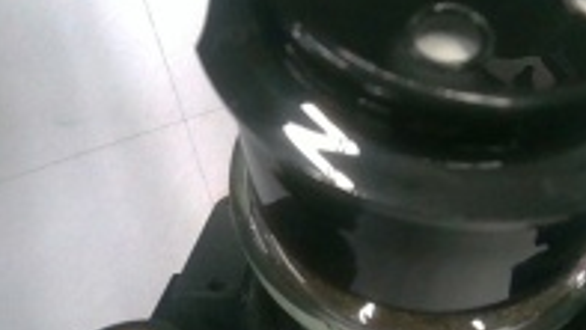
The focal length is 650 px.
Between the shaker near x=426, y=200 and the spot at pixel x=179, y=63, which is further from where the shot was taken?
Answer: The spot at pixel x=179, y=63, I'd say.
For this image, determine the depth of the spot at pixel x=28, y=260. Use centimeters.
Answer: Close to 24.6 centimeters.
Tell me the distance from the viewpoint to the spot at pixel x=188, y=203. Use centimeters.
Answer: That's 25.0 centimeters.
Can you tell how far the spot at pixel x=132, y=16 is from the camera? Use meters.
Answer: It's about 0.312 meters away.
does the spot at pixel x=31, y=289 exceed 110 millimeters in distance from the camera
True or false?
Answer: True.
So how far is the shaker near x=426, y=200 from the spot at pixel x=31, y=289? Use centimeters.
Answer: I get 22.4 centimeters.
